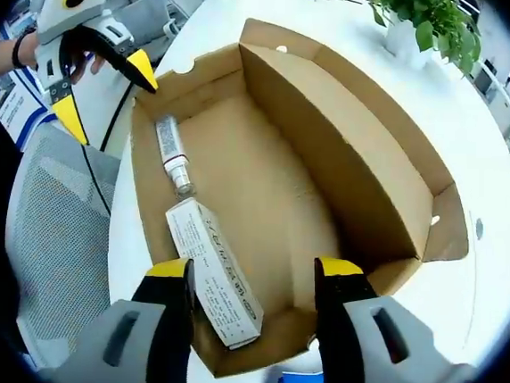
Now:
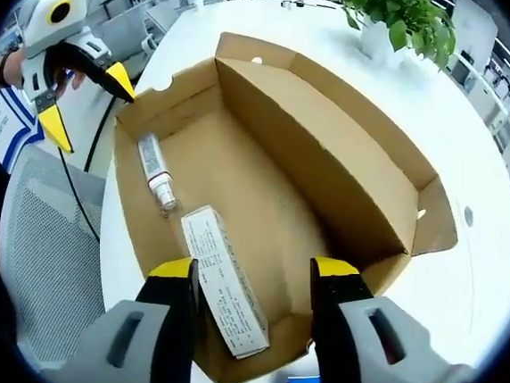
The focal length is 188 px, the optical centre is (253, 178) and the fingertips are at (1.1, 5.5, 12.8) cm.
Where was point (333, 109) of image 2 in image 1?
[356, 104]
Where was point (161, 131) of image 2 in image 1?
[180, 114]
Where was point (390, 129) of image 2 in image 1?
[412, 131]
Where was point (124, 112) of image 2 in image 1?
[143, 93]
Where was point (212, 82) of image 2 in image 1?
[235, 67]
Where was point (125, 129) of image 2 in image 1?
[143, 109]
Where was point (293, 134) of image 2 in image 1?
[316, 125]
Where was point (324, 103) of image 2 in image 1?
[348, 97]
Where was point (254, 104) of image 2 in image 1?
[277, 92]
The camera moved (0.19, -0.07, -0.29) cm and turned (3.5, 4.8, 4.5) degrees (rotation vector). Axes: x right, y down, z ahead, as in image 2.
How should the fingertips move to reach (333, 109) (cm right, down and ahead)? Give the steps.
Same point in image 1: (356, 104)
Lens distortion: too large to triangulate
Estimated depth: about 22.3 cm
Right of the camera: about 10.6 cm
Down from the camera: about -9.1 cm
From the fingertips = (right, down, depth) - fingertips = (10.6, -9.1, 22.3) - (1.1, 5.5, 12.8) = (9.5, -14.6, 9.5) cm
Between the fingers? no
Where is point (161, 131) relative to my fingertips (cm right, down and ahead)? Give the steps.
Same point in image 1: (180, 114)
Lens distortion: too large to triangulate
Estimated depth: about 24.4 cm
Right of the camera: about -13.2 cm
Down from the camera: about -6.7 cm
From the fingertips = (right, down, depth) - fingertips = (-13.2, -6.7, 24.4) - (1.1, 5.5, 12.8) = (-14.3, -12.2, 11.6) cm
Between the fingers? no
